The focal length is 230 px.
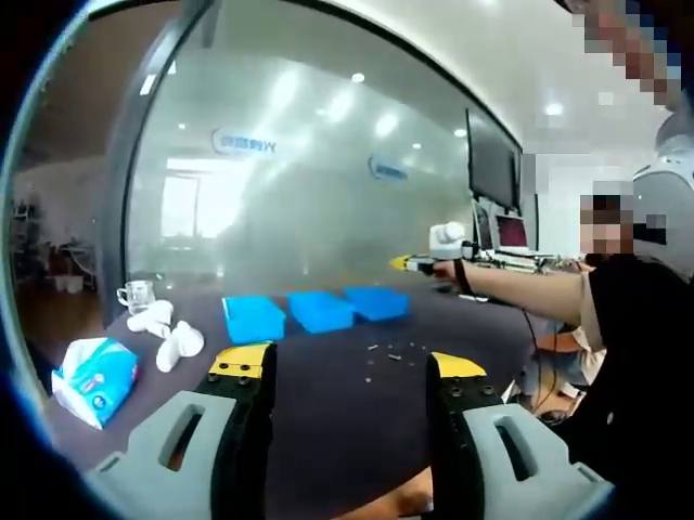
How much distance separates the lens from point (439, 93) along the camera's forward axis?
1.22 metres

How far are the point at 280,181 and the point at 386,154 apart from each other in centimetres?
51.7

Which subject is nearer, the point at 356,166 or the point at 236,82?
the point at 236,82

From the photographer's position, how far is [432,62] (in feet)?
3.91

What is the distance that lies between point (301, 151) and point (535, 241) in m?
4.04

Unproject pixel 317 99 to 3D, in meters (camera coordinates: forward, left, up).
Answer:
(0.777, 0.145, 0.611)

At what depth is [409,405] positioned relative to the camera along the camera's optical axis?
0.24 m

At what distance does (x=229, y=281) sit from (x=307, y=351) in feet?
1.45

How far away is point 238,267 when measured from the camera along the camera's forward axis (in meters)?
0.69

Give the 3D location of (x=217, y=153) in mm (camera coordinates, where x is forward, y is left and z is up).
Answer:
(608, 443, 317)

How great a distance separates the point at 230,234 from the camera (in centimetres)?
66.5

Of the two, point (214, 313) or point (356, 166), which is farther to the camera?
point (356, 166)

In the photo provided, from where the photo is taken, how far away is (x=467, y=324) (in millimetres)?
518

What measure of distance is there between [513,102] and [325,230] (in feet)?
7.71

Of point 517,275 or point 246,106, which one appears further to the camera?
point 246,106

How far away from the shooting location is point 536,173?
9.659 feet

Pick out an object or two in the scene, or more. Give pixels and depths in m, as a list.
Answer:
- dark tabletop (347, 401): 0.249 m

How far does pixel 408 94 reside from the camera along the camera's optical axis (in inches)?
41.50
